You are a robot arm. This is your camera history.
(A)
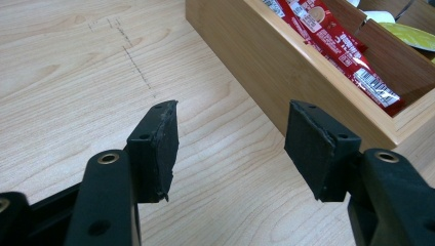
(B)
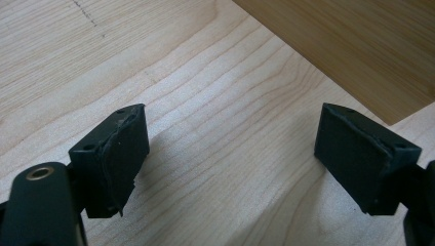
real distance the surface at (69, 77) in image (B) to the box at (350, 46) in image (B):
13.9 centimetres
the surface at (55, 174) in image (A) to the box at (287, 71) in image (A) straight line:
18.0 centimetres
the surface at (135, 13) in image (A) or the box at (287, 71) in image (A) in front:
The box at (287, 71) in image (A)
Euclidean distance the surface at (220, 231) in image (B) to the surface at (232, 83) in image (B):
7.0 centimetres
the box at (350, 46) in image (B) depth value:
9.8 centimetres
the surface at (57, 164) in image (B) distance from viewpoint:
6.2 centimetres
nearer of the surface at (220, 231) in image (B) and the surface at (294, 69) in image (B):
The surface at (220, 231) in image (B)
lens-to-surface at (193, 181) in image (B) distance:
9.5 centimetres
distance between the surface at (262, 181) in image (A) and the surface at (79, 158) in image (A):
13.9 centimetres
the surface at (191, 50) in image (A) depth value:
23.5 centimetres
